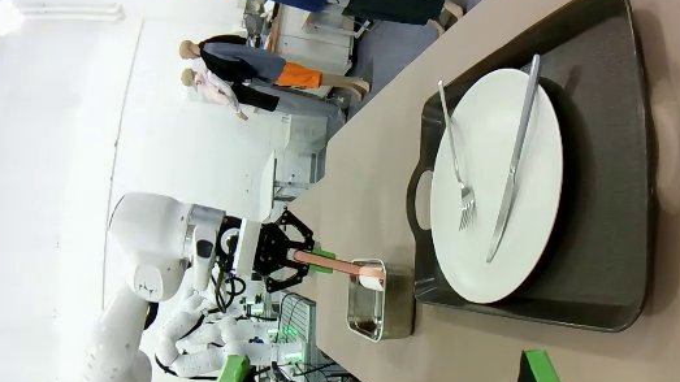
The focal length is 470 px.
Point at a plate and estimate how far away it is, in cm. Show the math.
Pixel: (486, 114)
Edge pixels: (479, 301), (513, 70)
Apparent size = √((513 − 479)² + (301 − 70)²) = 233 px
Real size ≈ 25.4 cm
Depth = focal length × real size / apparent size = 470 × 25.4 / 233 = 51.2 cm
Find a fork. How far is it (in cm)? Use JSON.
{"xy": [468, 199], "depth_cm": 55.7}
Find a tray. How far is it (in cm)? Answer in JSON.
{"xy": [587, 283], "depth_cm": 38.7}
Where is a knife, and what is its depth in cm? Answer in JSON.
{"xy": [509, 192], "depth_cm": 47.5}
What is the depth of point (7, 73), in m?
4.126
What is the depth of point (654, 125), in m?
0.326
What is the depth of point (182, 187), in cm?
518.1
